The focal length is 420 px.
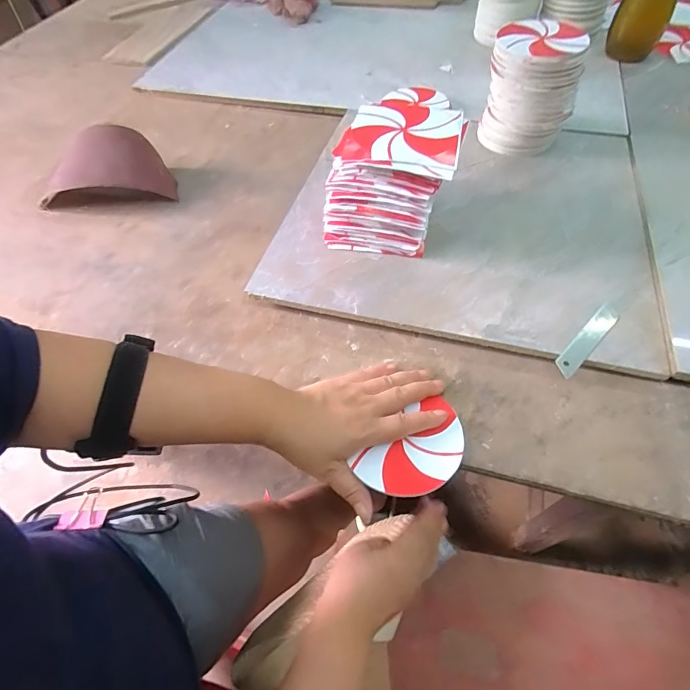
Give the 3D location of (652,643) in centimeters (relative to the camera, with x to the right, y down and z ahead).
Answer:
(32.2, 31.3, 44.4)

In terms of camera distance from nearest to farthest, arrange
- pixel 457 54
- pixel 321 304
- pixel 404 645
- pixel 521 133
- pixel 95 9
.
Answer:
pixel 321 304, pixel 404 645, pixel 521 133, pixel 457 54, pixel 95 9

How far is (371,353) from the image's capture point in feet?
1.344

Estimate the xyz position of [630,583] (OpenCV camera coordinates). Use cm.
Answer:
(32.1, 26.9, 47.7)

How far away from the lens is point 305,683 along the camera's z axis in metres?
0.277

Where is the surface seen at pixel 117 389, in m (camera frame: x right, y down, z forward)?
(-0.152, 0.030, 0.282)

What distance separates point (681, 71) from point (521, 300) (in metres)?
0.584

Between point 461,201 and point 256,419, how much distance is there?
362 mm

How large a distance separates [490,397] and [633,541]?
825 millimetres

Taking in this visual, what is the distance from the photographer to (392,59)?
734 mm

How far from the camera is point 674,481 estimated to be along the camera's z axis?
32.1cm

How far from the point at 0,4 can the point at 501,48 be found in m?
2.477

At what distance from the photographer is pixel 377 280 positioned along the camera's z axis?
0.443 metres

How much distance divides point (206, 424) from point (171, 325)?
6.95 inches

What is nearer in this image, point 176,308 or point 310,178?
point 176,308

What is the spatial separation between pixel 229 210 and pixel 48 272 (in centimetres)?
22.4

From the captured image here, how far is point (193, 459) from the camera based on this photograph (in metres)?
1.033

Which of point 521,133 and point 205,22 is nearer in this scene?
point 521,133

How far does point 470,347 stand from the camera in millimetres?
405

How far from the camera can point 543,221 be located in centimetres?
47.9

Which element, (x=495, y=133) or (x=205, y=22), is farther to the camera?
(x=205, y=22)

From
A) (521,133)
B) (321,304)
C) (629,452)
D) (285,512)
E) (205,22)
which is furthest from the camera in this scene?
(205,22)

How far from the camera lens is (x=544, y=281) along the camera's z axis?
427mm
